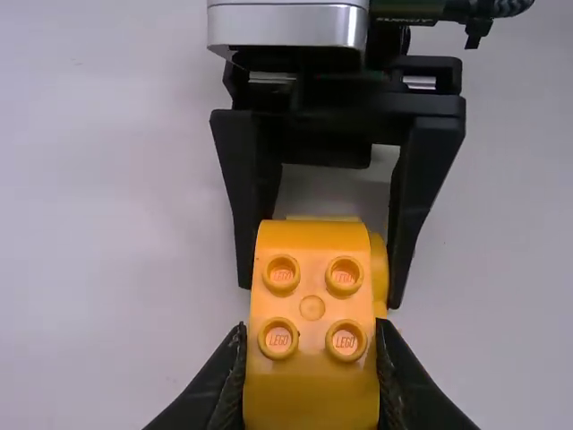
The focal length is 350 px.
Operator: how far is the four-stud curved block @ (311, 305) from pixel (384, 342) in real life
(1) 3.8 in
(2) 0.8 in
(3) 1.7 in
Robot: 2
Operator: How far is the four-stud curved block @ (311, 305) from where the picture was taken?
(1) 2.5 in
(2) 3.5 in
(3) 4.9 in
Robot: 2
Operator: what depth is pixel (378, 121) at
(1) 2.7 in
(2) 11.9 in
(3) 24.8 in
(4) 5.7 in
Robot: 4
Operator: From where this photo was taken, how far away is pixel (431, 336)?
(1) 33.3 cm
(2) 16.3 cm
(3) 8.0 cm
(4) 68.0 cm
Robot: 2
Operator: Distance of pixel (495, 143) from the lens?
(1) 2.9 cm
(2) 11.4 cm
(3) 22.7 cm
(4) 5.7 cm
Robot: 3
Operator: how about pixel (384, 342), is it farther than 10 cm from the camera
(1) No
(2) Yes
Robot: 1
